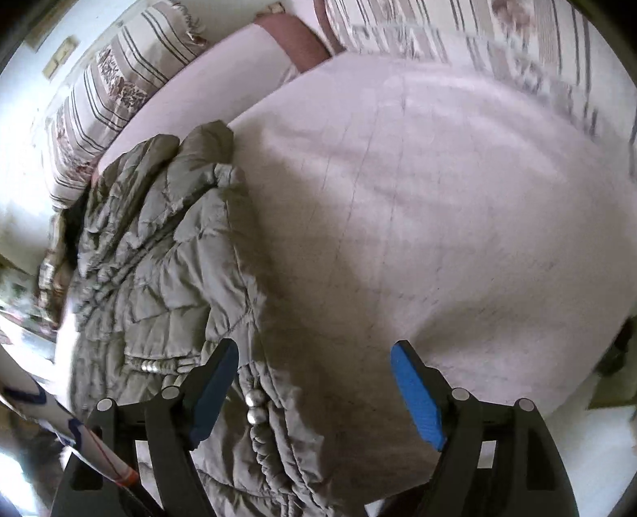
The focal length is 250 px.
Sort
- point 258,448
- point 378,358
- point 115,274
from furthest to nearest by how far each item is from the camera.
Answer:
1. point 115,274
2. point 378,358
3. point 258,448

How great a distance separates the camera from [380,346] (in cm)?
13.6

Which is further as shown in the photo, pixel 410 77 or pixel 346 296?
pixel 410 77

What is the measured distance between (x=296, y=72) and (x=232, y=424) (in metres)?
0.684

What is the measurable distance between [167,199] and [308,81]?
393 millimetres

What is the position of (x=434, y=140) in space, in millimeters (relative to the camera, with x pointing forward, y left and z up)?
(198, -108, 112)

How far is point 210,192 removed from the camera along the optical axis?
222 mm

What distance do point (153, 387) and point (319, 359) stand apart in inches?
5.75

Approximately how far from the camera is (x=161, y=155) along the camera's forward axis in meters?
0.297

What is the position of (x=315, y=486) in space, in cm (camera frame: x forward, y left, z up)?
(8.2, 0.1, -10.8)

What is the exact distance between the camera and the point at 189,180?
263 millimetres

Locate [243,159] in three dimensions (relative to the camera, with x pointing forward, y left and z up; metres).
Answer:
(0.336, 0.109, 0.146)

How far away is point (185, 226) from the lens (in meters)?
0.226

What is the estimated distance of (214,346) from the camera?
0.477 ft

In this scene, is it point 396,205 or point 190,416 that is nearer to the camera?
point 190,416

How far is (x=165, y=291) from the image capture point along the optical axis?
0.667 ft

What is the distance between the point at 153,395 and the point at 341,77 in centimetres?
53.9

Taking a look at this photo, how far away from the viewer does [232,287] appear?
0.153 metres

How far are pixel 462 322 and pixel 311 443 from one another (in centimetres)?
10.3

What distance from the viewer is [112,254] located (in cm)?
29.1

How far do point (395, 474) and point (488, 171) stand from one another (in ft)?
0.721

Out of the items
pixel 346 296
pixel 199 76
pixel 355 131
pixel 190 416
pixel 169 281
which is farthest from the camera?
pixel 199 76

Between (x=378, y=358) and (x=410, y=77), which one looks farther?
(x=410, y=77)
